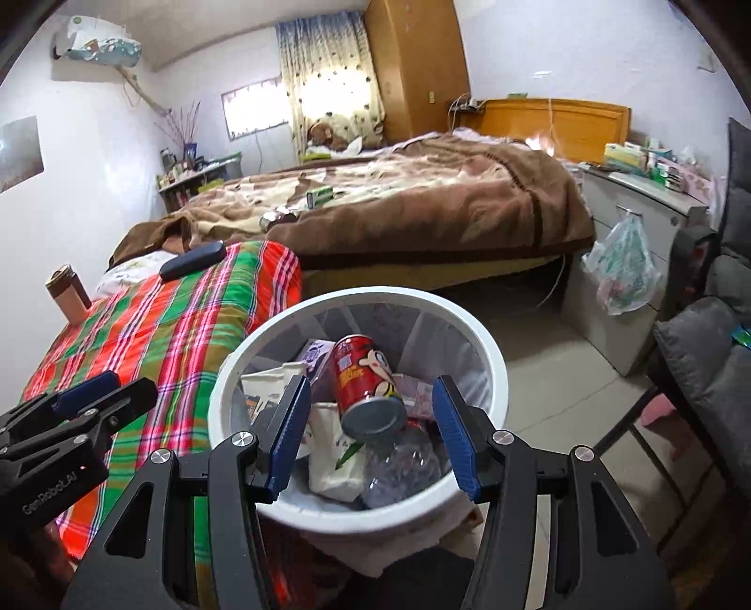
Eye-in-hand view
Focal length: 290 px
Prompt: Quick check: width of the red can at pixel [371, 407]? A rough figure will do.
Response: approximately 4 centimeters

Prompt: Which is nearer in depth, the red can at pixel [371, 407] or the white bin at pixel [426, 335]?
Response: the red can

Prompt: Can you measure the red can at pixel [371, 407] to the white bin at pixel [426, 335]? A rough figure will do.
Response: approximately 12 centimeters

